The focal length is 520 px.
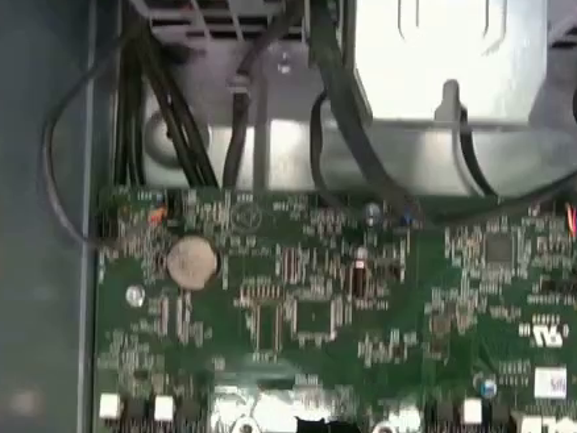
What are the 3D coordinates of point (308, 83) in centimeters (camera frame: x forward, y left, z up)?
(22.9, -0.9, 5.7)

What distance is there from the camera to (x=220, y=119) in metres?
0.232

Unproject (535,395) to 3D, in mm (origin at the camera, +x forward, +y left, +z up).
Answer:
(205, -100, -72)

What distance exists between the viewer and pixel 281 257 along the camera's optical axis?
0.211 meters

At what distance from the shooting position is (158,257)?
211 millimetres

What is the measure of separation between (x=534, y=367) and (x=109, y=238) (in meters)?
0.177

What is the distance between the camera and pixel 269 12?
195mm

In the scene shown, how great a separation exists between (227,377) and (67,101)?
0.391 ft

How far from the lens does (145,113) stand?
0.762 ft

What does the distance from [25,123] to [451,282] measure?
163 mm

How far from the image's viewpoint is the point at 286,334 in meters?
0.209

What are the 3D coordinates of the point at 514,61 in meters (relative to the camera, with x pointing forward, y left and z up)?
(0.130, -0.056, 0.039)

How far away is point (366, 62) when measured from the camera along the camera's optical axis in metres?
0.132

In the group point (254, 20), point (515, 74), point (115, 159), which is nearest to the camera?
point (515, 74)

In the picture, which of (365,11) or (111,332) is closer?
(365,11)

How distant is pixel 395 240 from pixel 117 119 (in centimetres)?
13.0

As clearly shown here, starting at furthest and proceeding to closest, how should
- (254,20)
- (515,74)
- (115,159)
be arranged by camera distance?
1. (115,159)
2. (254,20)
3. (515,74)

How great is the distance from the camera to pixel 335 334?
0.209 m

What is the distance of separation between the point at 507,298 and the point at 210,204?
12.6 cm

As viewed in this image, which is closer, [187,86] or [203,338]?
[203,338]

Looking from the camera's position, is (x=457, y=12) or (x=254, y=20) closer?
(x=457, y=12)

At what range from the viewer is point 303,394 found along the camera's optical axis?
0.207 meters

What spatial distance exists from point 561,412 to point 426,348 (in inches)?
2.41
